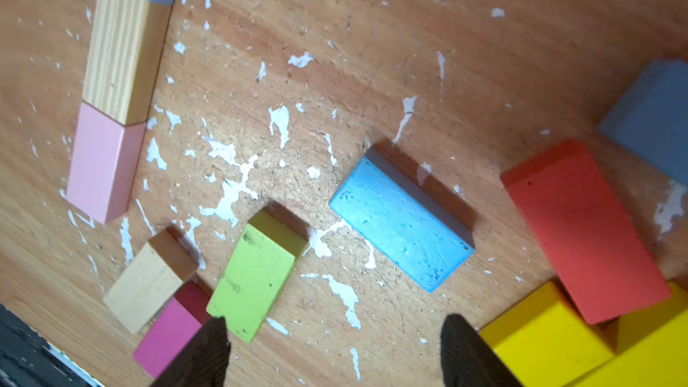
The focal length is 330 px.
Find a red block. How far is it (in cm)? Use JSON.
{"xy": [569, 204], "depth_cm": 12.1}
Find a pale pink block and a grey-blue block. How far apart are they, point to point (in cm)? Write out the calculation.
Pale pink block: pixel (105, 155), depth ≈ 17.9 cm
Grey-blue block: pixel (380, 202), depth ≈ 14.2 cm
Offset across the image ≈ 14.3 cm
Depth offset = 17.9 − 14.2 = 3.7 cm
Total distance = √(offset across the image² + depth offset²) = √(14.3² + 3.7²) = 14.8 cm
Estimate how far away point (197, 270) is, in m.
0.198
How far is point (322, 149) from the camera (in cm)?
16.0
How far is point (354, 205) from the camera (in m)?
0.146
